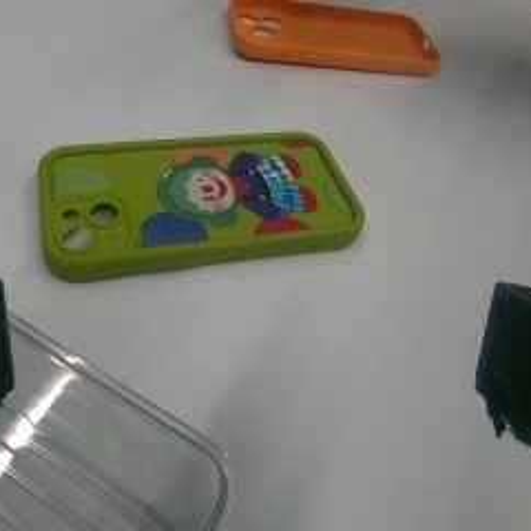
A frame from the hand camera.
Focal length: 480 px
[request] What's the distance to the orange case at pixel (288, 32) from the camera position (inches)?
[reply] 14.1
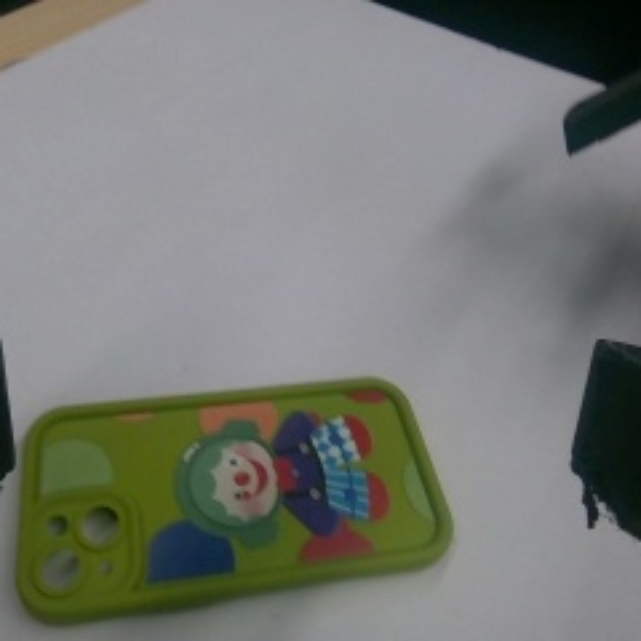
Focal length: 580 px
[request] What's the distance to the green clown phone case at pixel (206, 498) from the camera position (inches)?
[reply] 8.1
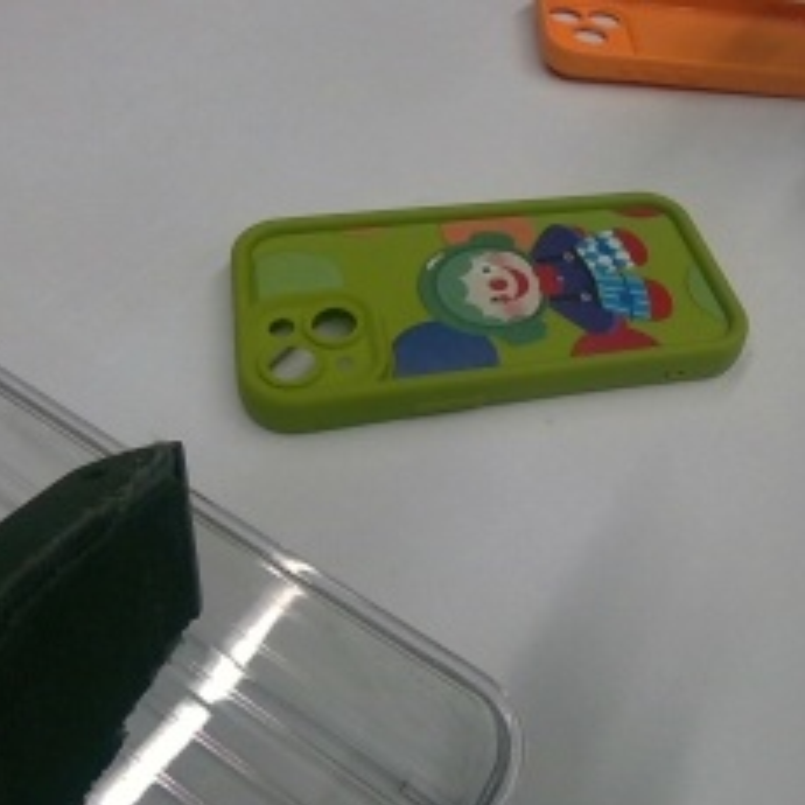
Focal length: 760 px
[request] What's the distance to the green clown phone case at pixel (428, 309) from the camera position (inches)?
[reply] 8.7
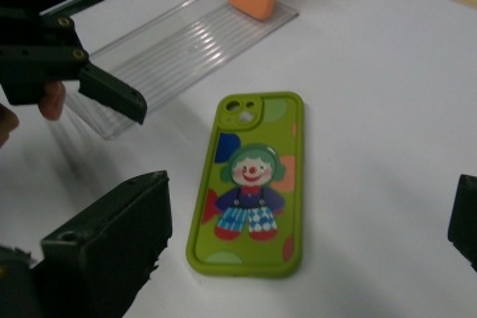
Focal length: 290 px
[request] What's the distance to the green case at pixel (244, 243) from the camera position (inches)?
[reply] 7.3
